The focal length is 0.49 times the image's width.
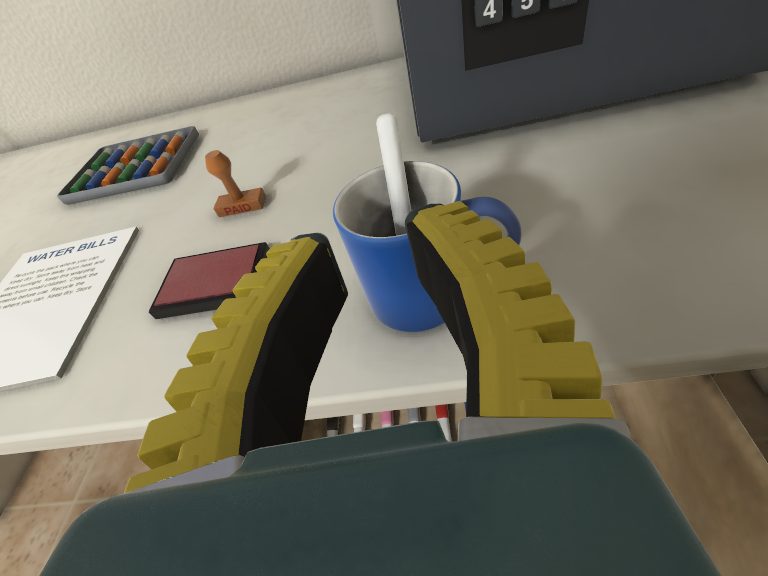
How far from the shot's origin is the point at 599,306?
0.888 feet

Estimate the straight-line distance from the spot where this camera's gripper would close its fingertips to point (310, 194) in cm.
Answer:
32.6

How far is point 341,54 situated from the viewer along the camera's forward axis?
0.661 meters

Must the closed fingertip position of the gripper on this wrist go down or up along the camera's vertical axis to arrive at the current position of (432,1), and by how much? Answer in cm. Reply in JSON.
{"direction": "up", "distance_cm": 24.1}

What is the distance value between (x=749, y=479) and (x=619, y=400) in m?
0.191

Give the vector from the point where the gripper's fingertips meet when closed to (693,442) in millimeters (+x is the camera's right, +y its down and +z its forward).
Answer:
(255, 135, 179)

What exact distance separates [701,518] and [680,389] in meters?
0.108

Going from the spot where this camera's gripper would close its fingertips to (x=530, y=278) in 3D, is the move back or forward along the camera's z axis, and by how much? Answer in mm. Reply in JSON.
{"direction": "back", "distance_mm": 53}

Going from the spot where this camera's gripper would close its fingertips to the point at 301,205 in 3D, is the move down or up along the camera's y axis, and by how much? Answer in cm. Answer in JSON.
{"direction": "up", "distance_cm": 8.1}

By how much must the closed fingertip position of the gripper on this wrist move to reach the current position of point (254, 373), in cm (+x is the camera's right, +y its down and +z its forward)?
(-2.6, 2.9, -5.2)

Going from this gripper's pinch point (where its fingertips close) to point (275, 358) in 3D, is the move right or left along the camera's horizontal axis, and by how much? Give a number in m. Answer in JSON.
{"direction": "left", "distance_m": 0.023}

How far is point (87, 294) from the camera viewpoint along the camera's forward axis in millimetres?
394

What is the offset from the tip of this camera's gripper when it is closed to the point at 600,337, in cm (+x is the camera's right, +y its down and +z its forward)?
(14.4, 4.2, 11.5)

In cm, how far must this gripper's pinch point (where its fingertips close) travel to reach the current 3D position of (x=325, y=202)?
30.2

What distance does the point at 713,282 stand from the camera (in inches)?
10.41

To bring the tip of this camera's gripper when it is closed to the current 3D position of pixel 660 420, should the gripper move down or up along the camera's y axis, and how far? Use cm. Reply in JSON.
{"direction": "down", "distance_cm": 13.3}

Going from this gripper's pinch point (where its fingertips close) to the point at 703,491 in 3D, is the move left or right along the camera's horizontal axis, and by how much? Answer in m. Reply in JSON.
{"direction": "right", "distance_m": 0.261}

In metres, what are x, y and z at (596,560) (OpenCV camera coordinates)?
(0.020, 0.025, 0.036)

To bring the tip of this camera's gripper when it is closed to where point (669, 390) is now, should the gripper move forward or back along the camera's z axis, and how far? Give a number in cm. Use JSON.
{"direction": "forward", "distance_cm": 20.2}
